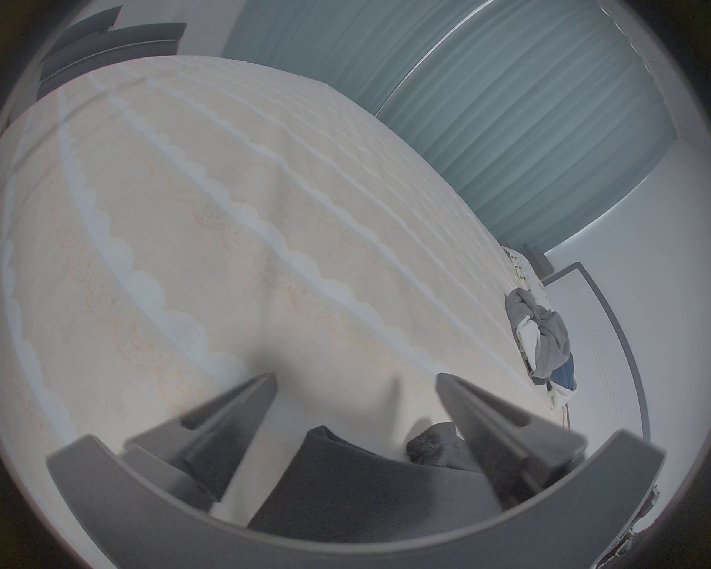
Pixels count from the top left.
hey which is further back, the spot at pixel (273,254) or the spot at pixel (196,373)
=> spot at pixel (273,254)
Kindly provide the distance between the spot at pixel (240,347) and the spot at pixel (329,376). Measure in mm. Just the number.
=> 48
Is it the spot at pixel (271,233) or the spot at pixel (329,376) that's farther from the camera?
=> spot at pixel (271,233)
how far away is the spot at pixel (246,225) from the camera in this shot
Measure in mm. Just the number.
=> 110
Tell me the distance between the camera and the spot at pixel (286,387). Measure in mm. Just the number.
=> 83
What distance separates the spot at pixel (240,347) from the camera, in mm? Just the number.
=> 79
